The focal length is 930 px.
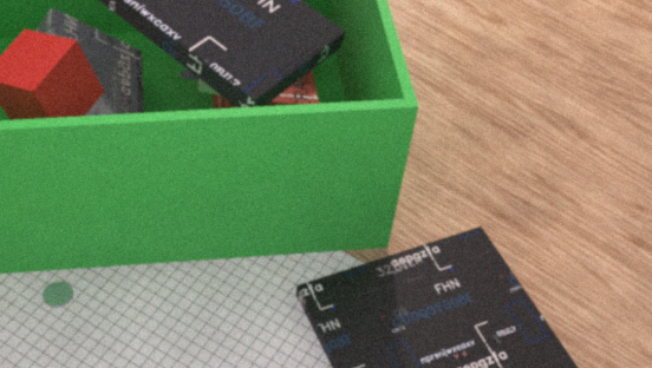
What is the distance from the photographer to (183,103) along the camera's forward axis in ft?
2.908

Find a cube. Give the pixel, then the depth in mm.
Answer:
(43,78), 669 mm

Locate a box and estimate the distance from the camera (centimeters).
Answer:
(214, 12), 74.6 centimeters

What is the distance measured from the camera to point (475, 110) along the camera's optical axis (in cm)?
91.5

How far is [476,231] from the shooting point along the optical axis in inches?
31.46

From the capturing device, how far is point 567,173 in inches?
34.23

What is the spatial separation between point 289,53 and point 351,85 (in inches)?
5.59

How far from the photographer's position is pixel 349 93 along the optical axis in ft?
2.905

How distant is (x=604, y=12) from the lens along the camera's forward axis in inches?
40.42

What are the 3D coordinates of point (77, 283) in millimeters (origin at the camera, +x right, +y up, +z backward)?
(-203, -82, -749)

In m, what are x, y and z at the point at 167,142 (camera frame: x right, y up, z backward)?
(-0.113, 0.030, -0.658)

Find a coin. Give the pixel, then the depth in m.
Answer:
[58,294], 0.738 m

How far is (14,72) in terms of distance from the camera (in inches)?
26.80

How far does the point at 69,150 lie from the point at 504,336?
14.22 inches

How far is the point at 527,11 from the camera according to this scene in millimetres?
1019
